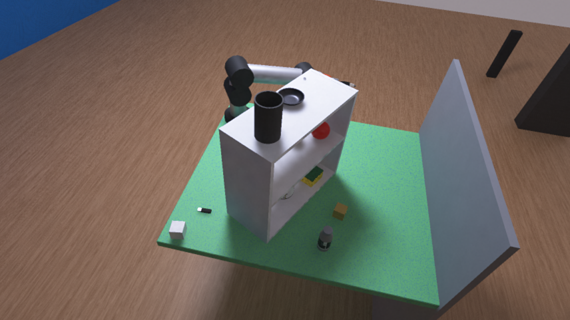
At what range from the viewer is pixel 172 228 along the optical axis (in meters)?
1.05

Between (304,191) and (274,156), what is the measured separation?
44.2cm

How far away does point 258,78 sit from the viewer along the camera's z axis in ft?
4.41

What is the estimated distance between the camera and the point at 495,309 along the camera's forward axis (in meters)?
1.79

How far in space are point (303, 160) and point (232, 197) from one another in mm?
260

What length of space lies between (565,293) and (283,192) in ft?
6.33

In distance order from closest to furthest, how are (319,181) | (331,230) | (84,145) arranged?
(331,230)
(319,181)
(84,145)

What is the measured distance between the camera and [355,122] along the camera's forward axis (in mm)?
1556

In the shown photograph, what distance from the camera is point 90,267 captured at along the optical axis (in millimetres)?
1791

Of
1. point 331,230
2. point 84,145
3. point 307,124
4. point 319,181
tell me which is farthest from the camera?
point 84,145

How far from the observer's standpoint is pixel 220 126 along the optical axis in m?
1.47

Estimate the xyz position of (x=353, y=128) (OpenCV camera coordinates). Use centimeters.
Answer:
(31.3, -14.7, 152.8)

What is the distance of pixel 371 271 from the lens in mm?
1049

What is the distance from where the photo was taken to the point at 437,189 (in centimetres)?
117.8

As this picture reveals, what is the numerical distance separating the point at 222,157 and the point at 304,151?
0.961 ft

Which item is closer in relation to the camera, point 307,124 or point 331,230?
point 307,124

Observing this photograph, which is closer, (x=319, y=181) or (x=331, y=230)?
(x=331, y=230)

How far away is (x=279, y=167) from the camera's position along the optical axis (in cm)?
105.3

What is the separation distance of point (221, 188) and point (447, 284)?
0.80 m

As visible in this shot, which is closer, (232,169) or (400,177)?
(232,169)

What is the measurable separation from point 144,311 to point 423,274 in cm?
135.3

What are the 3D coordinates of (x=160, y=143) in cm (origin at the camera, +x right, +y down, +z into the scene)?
(-93.6, -12.5, 247.9)

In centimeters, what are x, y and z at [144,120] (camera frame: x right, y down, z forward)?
(-112.8, -32.0, 264.7)
